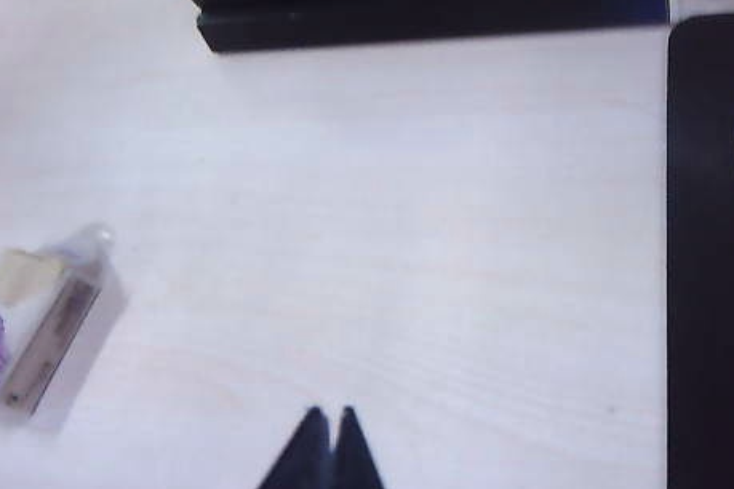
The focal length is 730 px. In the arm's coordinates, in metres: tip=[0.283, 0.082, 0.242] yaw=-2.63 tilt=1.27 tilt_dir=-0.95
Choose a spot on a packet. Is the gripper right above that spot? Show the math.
Packet: pixel (21, 329)
Where the gripper would land: below the picture
Offset right in the picture: about -0.265 m
Offset up in the picture: about 0.129 m
Picture right, in the arm's axes = (cos(yaw), sin(yaw)) = (cos(-2.63), sin(-2.63)) = (-0.872, -0.490)
Picture up, in the arm's axes = (-sin(yaw), cos(yaw)) = (0.490, -0.872)
Move = offset right * picture right + offset up * picture up = -0.265 * (-0.872, -0.490) + 0.129 * (0.490, -0.872) = (0.294, 0.017) m
Goal = tip + move = (0.283, 0.082) + (0.294, 0.017) = (0.577, 0.099) m
Length of the move = sqrt(0.294^2 + 0.017^2) = 0.294 m
Lined up (within 0.02 m)? 0.294 >= 0.02, so no
